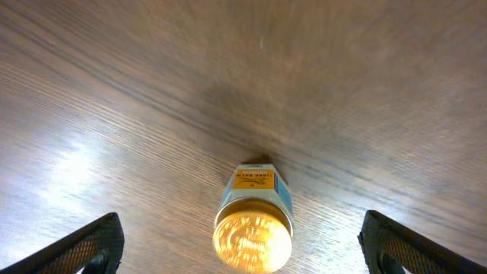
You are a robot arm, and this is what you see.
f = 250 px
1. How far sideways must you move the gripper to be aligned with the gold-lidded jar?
Probably 0.5 cm to the right.
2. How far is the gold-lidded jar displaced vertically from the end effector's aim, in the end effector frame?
2.1 cm down relative to the gripper axis.
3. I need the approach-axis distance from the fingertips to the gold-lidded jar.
About 1.4 cm, forward only.
